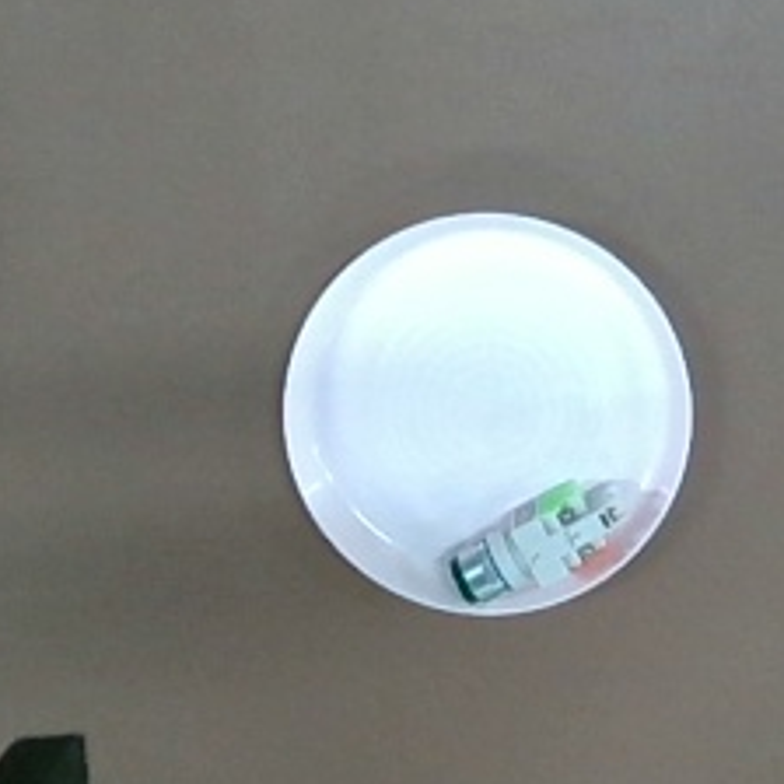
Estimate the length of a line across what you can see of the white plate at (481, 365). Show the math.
Actual size ≈ 18.4 cm
Edges: (285, 414), (691, 414)
Size in the image = 691 − 285 = 406 px
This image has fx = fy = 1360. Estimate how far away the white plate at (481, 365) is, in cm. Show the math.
Distance from the camera = focal length × actual size / size in the image = 1360 × 18.4 / 406 = 61.6 cm
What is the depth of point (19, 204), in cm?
61.7
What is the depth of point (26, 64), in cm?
61.1
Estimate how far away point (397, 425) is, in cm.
62.4
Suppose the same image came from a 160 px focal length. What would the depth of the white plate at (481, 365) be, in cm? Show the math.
Distance from the camera = focal length × actual size / size in the image = 160 × 18.4 / 406 = 7.3 cm
